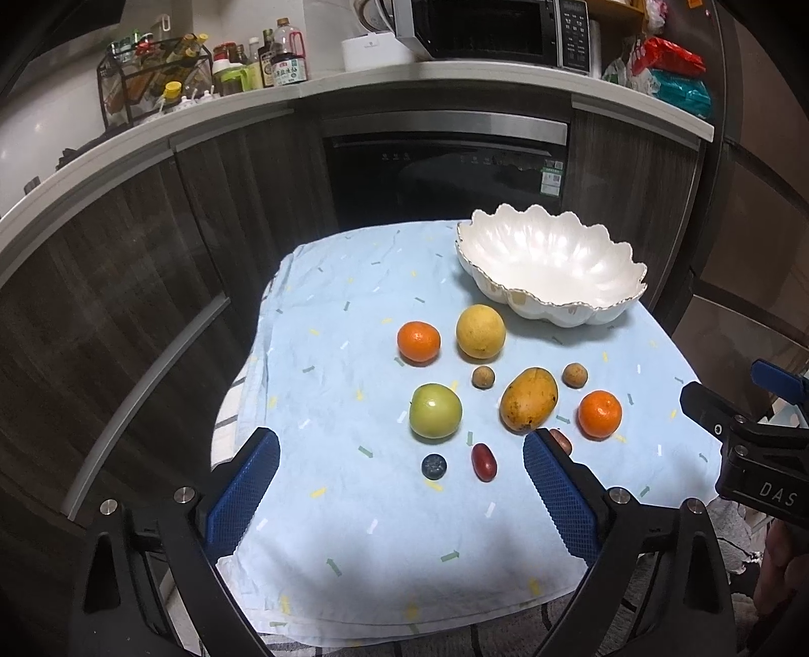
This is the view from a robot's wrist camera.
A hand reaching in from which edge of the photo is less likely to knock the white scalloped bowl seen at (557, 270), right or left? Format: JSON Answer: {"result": "left"}
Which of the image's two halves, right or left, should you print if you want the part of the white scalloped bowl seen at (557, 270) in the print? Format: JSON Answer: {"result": "right"}
